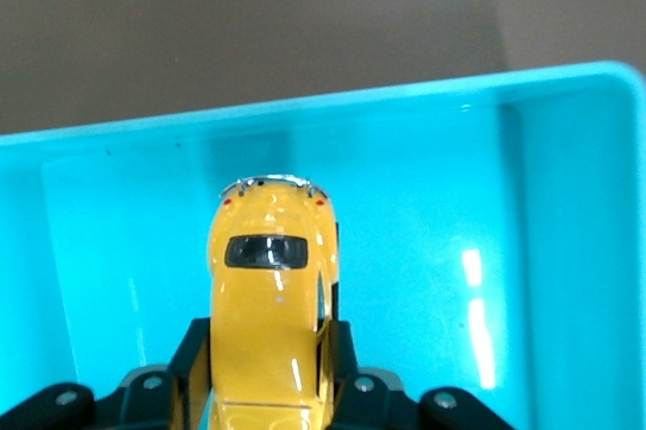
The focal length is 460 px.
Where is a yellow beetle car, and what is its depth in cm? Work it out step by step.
Position in the image: (272, 246)
Opposite edges: (211, 318), (330, 319)
Apparent size = sqrt((330 - 211)**2 + (319 - 318)**2) = 119 px
True size ~ 3.9 cm
Depth = focal length * true size / apparent size = 460 * 3.9 / 119 = 15.1 cm
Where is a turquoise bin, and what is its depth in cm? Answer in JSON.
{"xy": [492, 195], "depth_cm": 26.1}
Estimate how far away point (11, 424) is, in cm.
10.0
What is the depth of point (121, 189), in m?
0.292
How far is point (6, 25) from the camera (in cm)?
29.0
